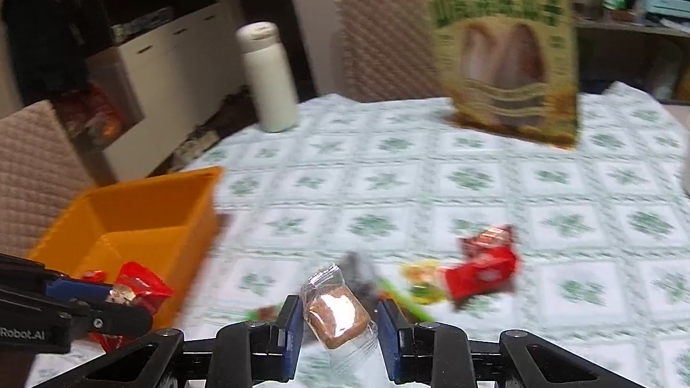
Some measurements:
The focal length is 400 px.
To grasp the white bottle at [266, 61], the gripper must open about 72 millimetres.
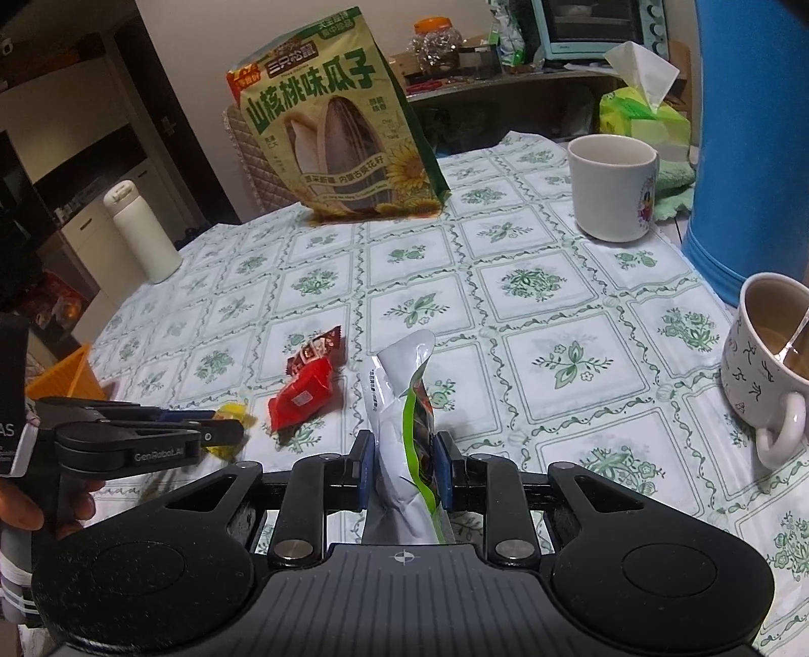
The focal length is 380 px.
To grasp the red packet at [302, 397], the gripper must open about 26 millimetres.
